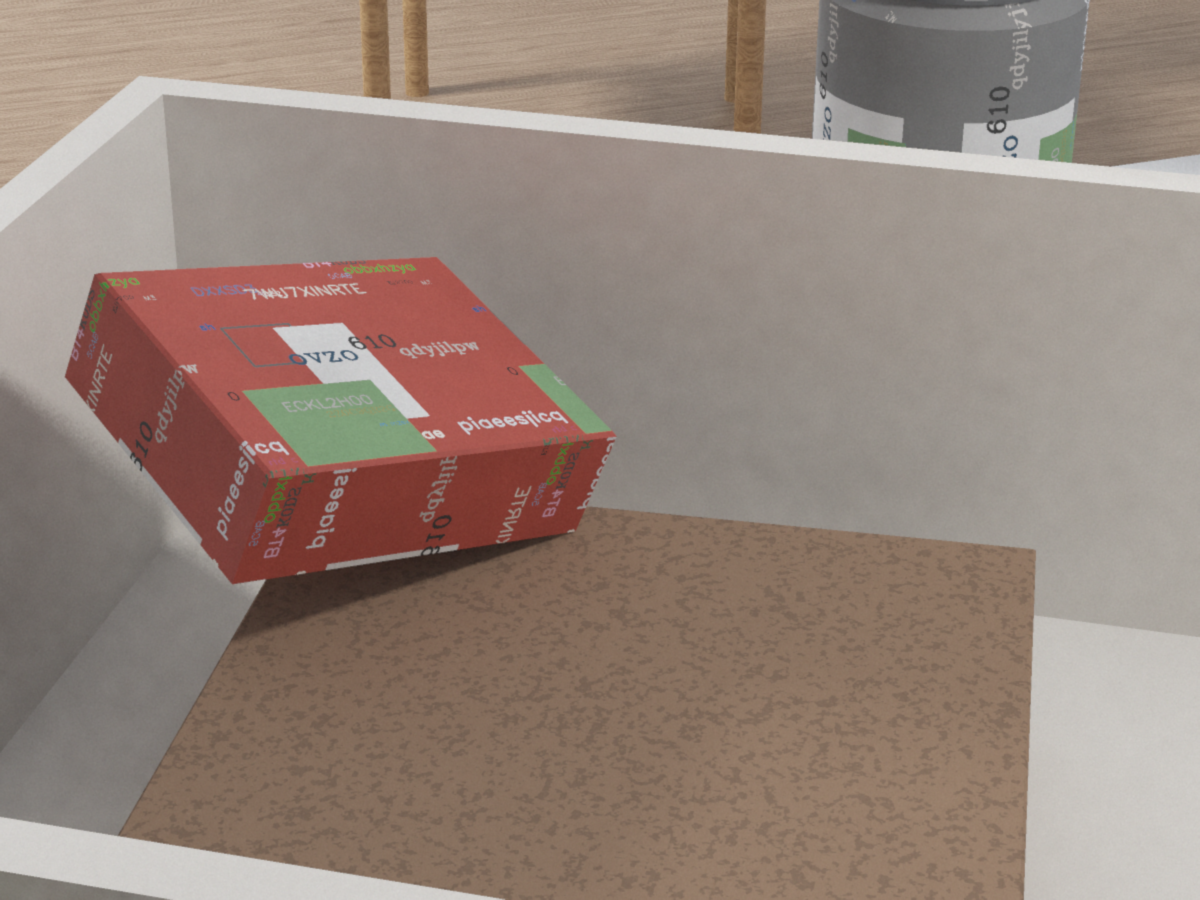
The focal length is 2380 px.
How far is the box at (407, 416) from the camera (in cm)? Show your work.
Actual size: about 10.4 cm
Opposite edges: (108, 431), (589, 408)
Size in pixels = sqrt((589 - 108)^2 + (431 - 408)^2) = 482 px
Distance from the camera = focal length * actual size / size in pixels = 2380 * 10.4 / 482 = 51.4 cm
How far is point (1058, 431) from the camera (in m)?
0.575
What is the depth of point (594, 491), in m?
0.614
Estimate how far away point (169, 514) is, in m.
0.627
